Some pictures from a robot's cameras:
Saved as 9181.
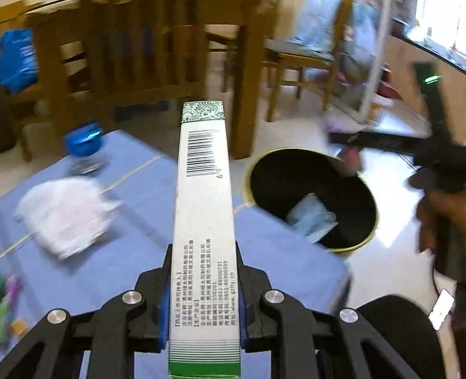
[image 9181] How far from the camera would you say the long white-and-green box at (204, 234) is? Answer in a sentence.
It's about 3.9 inches away.
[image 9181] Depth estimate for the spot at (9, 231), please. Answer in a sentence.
Its depth is about 8.9 inches.
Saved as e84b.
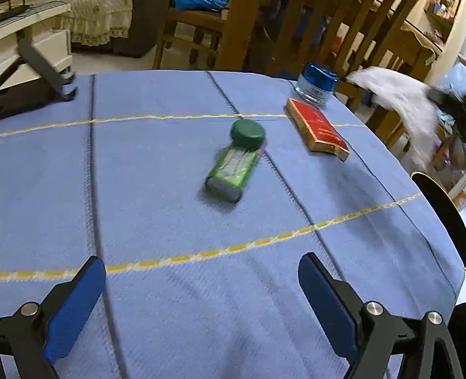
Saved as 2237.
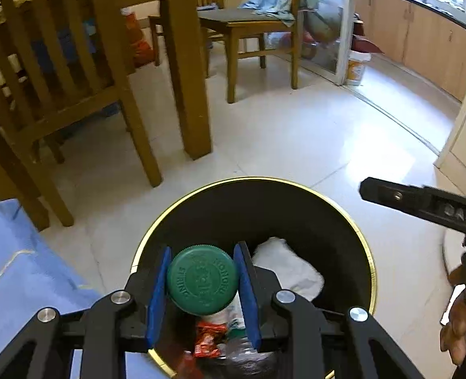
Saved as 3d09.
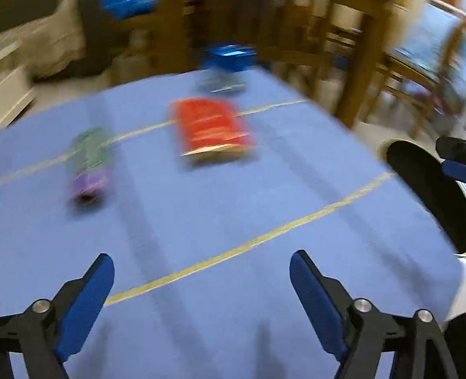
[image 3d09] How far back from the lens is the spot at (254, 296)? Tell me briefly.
About 5.6 inches.
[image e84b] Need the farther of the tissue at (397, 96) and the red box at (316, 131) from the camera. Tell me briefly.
Looks like the red box.
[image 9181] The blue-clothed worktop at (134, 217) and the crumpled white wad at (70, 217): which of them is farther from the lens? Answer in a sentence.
The blue-clothed worktop is more distant.
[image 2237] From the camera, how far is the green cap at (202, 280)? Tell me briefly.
3.6 inches.
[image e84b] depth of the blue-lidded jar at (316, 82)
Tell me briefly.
Close to 14.1 inches.
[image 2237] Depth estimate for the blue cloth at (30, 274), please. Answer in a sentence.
I'd say 6.7 inches.
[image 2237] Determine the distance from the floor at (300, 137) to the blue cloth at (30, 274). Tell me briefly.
Estimated: 43.2 inches.
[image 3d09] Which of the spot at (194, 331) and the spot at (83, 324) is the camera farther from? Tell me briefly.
Probably the spot at (194, 331).
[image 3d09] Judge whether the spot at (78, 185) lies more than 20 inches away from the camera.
No
